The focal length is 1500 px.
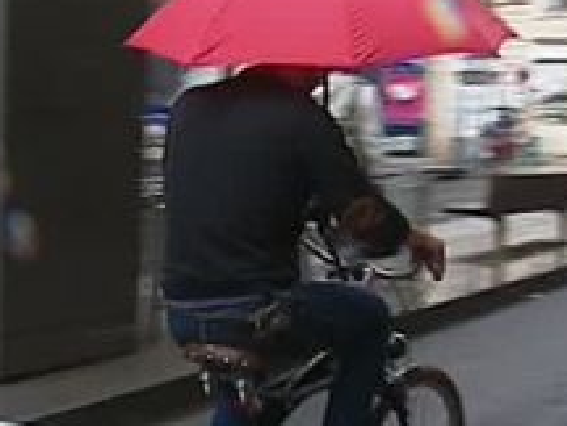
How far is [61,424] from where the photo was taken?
6916 millimetres

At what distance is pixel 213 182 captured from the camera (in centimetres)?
432

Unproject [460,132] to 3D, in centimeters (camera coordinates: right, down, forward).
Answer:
(452, -204, 3877)

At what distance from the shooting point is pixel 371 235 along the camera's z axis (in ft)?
14.5

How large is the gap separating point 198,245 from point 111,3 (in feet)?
12.7

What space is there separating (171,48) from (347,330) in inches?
39.8

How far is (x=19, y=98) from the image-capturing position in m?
7.43

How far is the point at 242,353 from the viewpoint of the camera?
434cm

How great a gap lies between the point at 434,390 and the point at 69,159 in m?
2.97

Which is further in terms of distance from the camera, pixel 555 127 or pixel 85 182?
pixel 555 127

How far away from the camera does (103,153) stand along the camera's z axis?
8.03m

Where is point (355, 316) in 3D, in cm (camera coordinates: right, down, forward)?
(22, 32, 464)

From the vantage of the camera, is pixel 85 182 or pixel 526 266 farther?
pixel 526 266

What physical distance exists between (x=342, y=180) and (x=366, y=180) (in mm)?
138

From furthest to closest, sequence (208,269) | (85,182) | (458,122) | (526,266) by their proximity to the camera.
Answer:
(458,122)
(526,266)
(85,182)
(208,269)

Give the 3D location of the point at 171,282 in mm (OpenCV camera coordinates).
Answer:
(-331, 206, 4434)

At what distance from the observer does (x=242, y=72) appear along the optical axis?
4452mm

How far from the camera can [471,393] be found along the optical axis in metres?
8.75

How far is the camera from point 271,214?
431 centimetres

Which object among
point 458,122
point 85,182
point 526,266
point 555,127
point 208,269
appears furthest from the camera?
point 555,127

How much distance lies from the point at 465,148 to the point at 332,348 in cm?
3296

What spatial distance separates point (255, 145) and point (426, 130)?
33.6 metres
